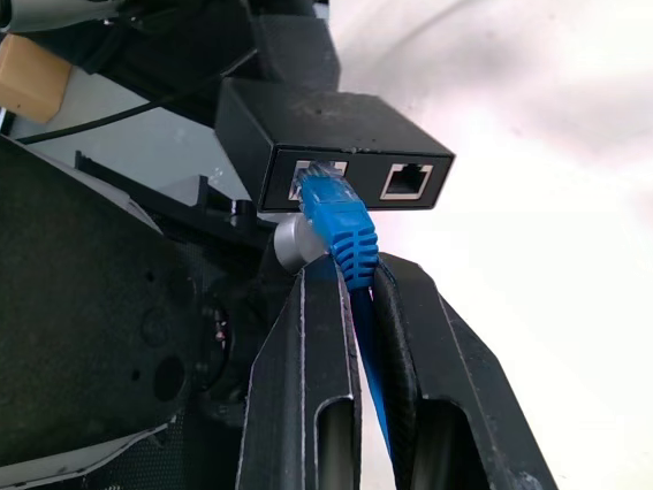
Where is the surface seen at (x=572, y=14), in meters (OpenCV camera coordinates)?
(0.125, -0.118, 0.233)

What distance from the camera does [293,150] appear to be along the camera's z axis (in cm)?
11.4

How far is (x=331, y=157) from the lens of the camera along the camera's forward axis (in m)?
0.118

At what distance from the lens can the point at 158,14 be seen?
279 millimetres

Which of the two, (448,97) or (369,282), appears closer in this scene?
(369,282)

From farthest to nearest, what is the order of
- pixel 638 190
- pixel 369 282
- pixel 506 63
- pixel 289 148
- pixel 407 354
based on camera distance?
pixel 506 63 > pixel 638 190 > pixel 289 148 > pixel 369 282 > pixel 407 354

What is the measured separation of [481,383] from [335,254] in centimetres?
3.5

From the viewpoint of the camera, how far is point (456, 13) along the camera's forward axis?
11.39 inches

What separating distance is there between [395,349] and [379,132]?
82 mm

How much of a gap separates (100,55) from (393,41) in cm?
45.9

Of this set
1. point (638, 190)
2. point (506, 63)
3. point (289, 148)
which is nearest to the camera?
point (289, 148)

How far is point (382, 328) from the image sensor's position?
0.076 m

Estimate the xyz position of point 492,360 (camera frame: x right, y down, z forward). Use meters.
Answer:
(0.024, 0.017, 0.066)

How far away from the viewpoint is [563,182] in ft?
0.694

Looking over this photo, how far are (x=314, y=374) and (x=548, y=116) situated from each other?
0.706 feet

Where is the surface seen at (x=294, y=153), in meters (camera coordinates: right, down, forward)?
(-0.008, -0.023, 0.114)

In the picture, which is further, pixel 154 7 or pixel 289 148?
pixel 154 7

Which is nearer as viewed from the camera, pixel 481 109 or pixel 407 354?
pixel 407 354

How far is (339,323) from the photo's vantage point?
0.068m

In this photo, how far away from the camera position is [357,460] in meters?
0.064

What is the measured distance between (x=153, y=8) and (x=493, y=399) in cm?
29.8

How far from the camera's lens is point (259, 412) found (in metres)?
0.060

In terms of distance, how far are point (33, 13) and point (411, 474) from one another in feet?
1.007
